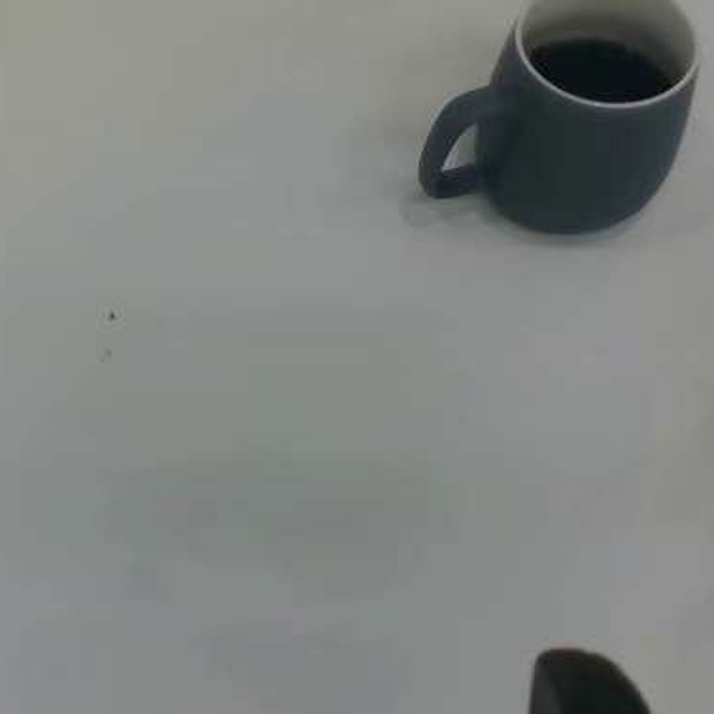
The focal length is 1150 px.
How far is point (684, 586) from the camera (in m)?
0.483
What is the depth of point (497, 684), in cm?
46.8
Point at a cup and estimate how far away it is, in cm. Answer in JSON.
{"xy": [578, 123], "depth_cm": 49.8}
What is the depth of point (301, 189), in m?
0.577
